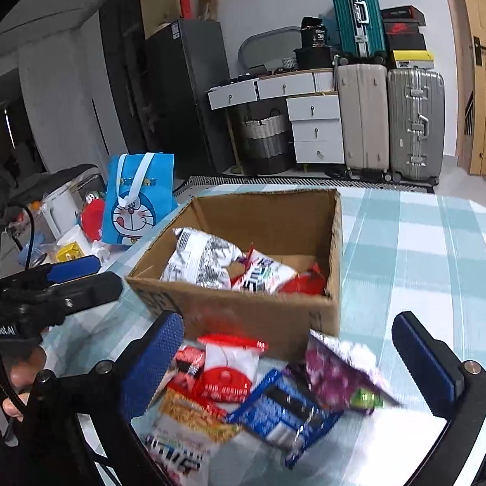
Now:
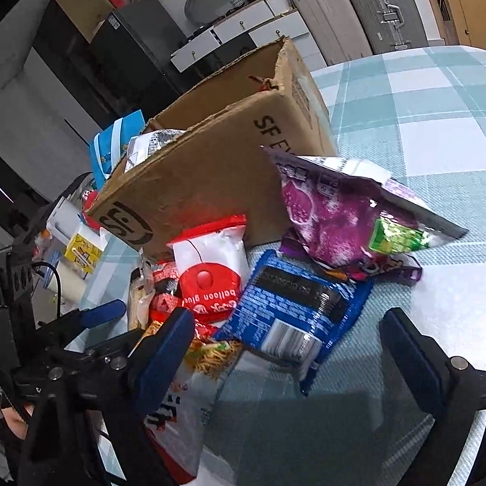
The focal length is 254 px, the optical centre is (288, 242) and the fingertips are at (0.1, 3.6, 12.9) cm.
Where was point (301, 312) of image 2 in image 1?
[297, 422]
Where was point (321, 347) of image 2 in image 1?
[303, 443]
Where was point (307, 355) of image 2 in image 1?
[295, 447]
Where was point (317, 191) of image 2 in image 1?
[329, 360]
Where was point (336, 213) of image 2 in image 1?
[336, 376]
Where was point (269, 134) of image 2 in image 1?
[313, 318]
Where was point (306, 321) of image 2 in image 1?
[299, 428]
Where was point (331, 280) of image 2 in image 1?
[319, 406]
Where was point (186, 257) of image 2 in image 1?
[215, 359]
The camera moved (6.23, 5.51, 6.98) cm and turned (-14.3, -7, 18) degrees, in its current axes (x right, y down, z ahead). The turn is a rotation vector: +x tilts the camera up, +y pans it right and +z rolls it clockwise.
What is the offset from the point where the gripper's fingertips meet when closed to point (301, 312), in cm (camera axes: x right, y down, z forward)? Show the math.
Match in image 1: (297, 422)
Lens distortion: too large to triangulate
Depth by eye ≈ 12.8 cm
Right of the camera = (x - centre x) · depth / focal length = (301 - 288) · 12.8 / 254 = 0.7 cm
Down from the camera = (y - centre y) · depth / focal length = (312 - 242) · 12.8 / 254 = 3.5 cm
From the fingertips = (right, down, depth) - fingertips = (0.7, 3.5, 12.8) - (0.1, 3.6, 12.9) = (0.6, -0.1, -0.1) cm
Between the fingers? yes
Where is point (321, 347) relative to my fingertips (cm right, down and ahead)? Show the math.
Match in image 1: (303, 443)
Lens distortion: too large to triangulate
Depth by eye ≈ 12.3 cm
Right of the camera ≈ 1.7 cm
Down from the camera ≈ 5.5 cm
From the fingertips = (right, down, depth) - fingertips = (1.7, 5.5, 12.3) - (0.1, 3.6, 12.9) = (1.6, 1.9, -0.6) cm
Between the fingers? maybe
